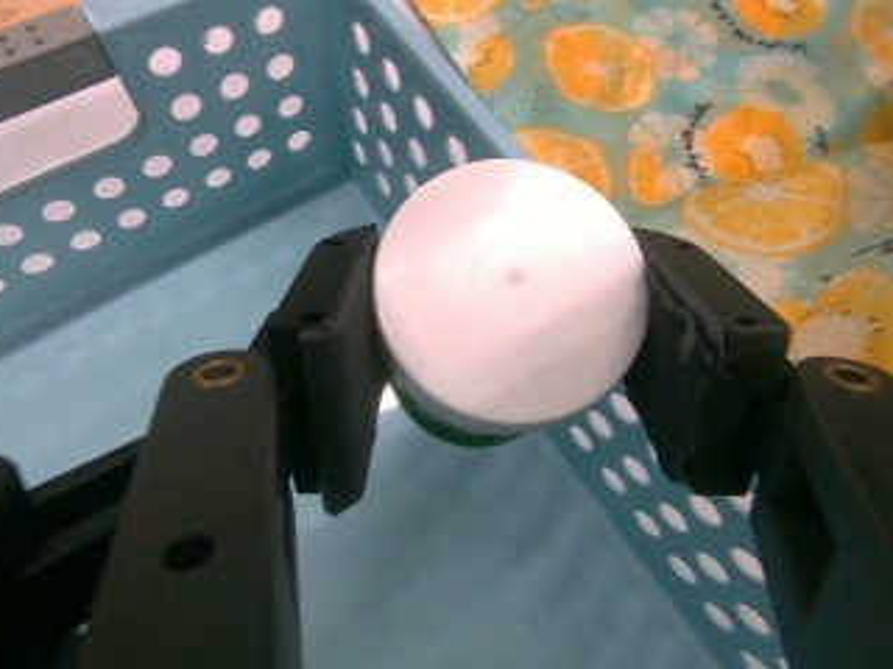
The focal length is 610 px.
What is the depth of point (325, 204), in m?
0.223
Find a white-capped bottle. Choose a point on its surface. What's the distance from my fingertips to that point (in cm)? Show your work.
Where the fingertips would meet: at (487, 308), depth ≈ 10.8 cm
White-capped bottle: at (509, 291), depth ≈ 8.0 cm
Ahead = object depth - fingertip depth = 8.0 - 10.8 = -2.8 cm
Right of the fingertips ≈ 0.2 cm
Down from the fingertips ≈ -0.1 cm
Distance = √(ahead² + right² + down²) = √((-2.8)² + 0.2² + (-0.1)²) = 2.8 cm
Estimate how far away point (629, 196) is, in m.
0.232
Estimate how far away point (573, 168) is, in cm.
22.8
